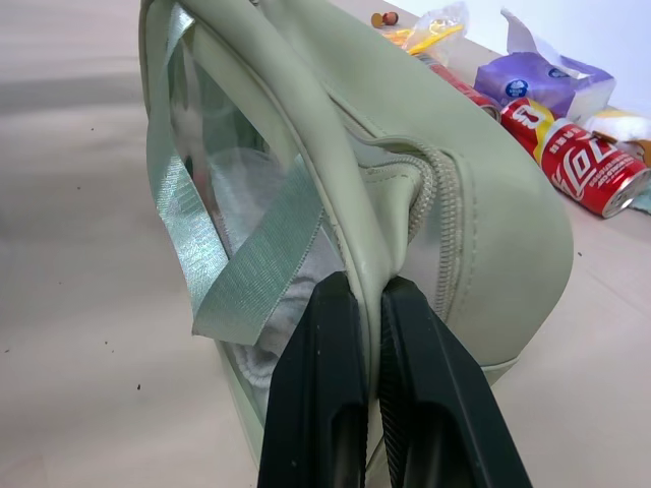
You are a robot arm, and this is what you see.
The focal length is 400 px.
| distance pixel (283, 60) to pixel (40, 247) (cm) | 23.2 |
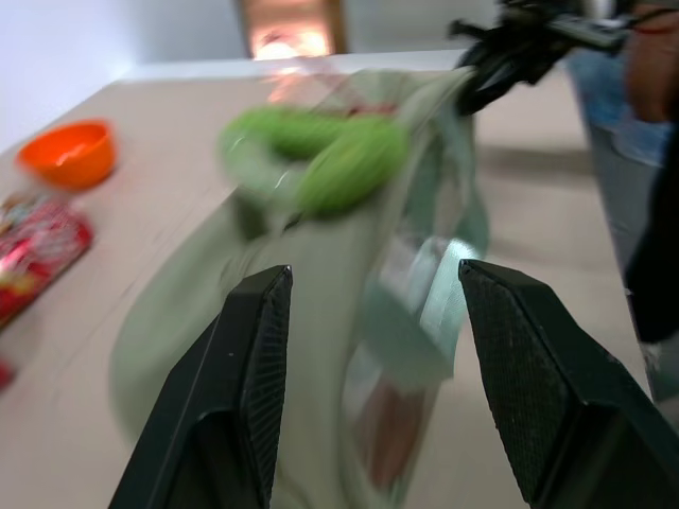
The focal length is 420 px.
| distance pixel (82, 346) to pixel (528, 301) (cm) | 34.9 |
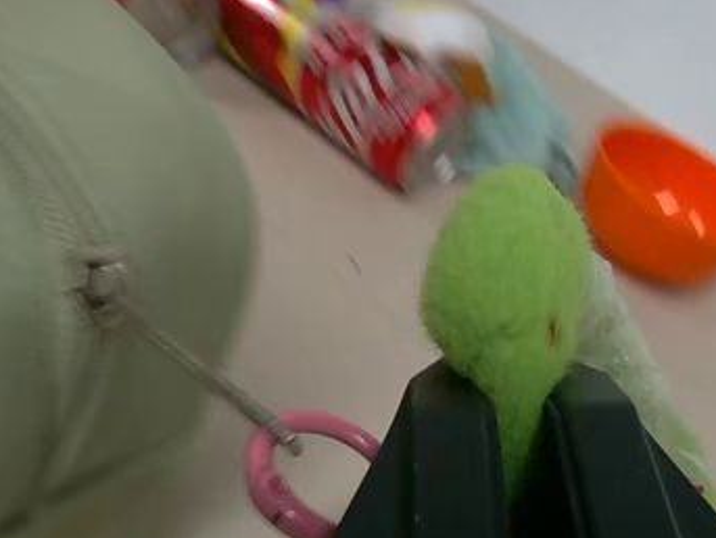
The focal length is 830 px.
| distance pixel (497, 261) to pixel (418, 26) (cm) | 38.6 |
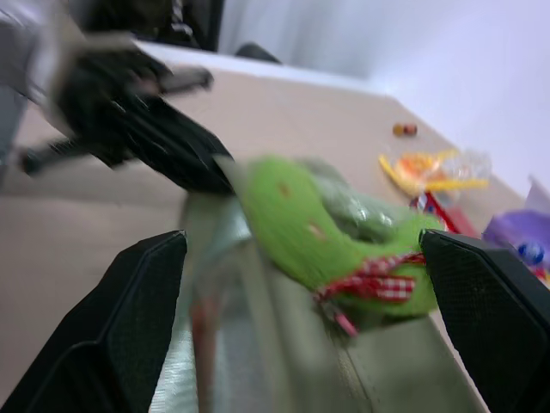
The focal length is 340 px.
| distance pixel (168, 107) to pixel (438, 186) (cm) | 36.3 |
